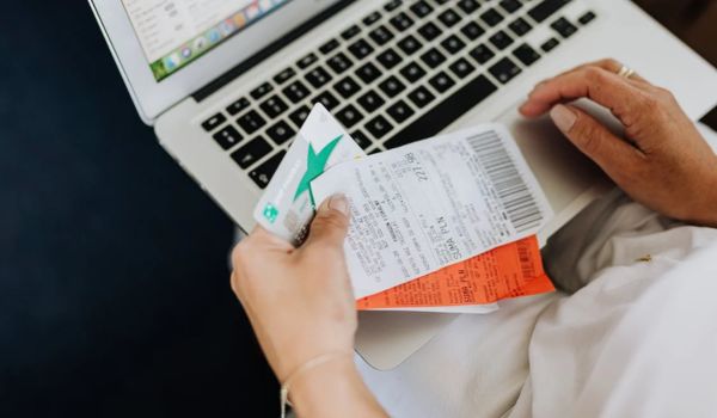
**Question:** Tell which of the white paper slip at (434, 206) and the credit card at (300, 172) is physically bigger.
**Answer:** white paper slip

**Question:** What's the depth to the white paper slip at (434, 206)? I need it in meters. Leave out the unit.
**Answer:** 0.71

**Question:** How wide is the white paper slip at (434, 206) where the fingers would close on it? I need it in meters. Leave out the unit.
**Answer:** 0.08

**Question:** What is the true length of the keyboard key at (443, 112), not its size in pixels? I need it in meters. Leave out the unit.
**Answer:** 0.09

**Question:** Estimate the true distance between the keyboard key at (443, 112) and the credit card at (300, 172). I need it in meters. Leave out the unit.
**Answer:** 0.17

